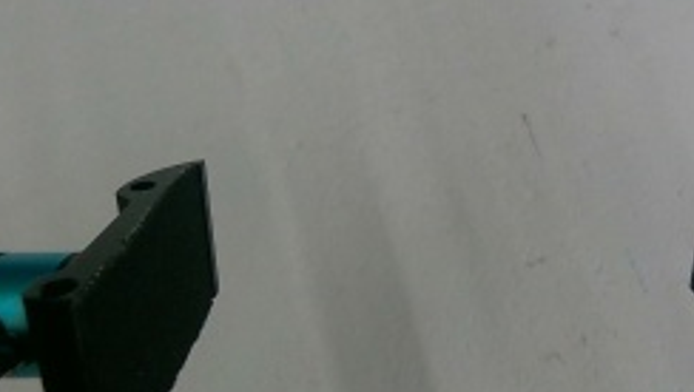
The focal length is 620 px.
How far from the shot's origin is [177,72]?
0.196 m

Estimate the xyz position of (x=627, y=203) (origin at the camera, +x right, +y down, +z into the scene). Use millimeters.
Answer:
(87, 2, 186)

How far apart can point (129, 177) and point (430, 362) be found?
0.105 metres

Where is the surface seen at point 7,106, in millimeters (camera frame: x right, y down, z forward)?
(-104, -28, 196)

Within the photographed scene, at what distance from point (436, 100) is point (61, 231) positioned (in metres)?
0.119

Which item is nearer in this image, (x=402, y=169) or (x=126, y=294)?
(x=126, y=294)

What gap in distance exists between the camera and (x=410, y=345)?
181 millimetres

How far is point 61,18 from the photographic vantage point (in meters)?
0.200

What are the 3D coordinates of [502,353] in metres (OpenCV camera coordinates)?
(0.045, 0.046, 0.180)

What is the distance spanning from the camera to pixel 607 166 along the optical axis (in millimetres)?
188

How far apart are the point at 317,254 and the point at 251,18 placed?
0.258ft

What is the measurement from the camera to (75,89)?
19.6 cm

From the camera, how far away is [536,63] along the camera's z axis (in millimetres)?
194

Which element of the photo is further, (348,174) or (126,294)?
(348,174)

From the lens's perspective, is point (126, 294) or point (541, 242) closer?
point (126, 294)

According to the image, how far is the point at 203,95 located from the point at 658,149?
14.4cm

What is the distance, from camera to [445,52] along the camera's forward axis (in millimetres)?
195

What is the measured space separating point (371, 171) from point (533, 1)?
0.079 metres

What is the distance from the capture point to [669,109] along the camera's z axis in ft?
0.625

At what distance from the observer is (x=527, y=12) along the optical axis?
0.197 meters
